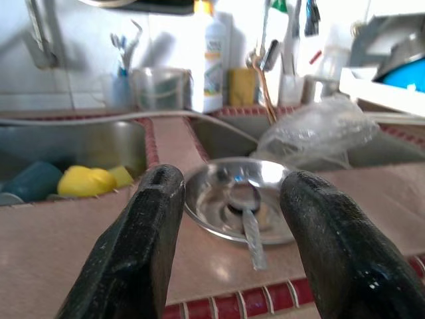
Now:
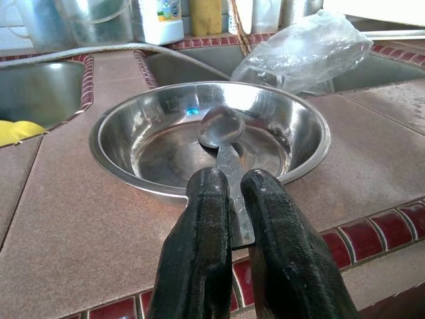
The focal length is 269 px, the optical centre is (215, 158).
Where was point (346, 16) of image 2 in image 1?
[358, 100]
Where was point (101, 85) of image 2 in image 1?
[160, 147]
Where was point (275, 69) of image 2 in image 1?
[297, 140]
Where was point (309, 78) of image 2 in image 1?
[325, 148]
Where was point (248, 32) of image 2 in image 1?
[275, 105]
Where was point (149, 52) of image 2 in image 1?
[194, 119]
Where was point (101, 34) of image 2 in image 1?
[159, 104]
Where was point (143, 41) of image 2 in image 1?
[190, 109]
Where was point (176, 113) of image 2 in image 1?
[227, 180]
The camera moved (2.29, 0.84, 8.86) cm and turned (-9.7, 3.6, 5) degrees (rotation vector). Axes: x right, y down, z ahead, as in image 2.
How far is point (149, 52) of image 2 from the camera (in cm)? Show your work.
In image 1: (194, 119)
Lens distortion: small
Corrected for the turn = (194, 119) rotated by (9.7, -3.6, -5) degrees = (170, 73)
Shift in x = 170 - 149 = 21 px
Pixels from centre = 170 - 215 = -45 px
Depth = (focal length · move right - pixels from centre · move ahead) / shift = (269 · 2.29 - (-45) · 8.86) / 21 = (616.01 - (-398.7)) / 21 = 1014.71 / 21 = 48.3 cm
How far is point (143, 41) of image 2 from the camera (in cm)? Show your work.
In image 1: (190, 109)
Lens distortion: small
Corrected for the turn = (190, 109) rotated by (9.7, -3.6, -5) degrees = (165, 63)
Shift in x = 165 - 143 = 22 px
Pixels from centre = 165 - 215 = -50 px
Depth = (focal length · move right - pixels from centre · move ahead) / shift = (269 · 2.29 - (-50) · 8.86) / 22 = (616.01 - (-443)) / 22 = 1059.01 / 22 = 48.1 cm
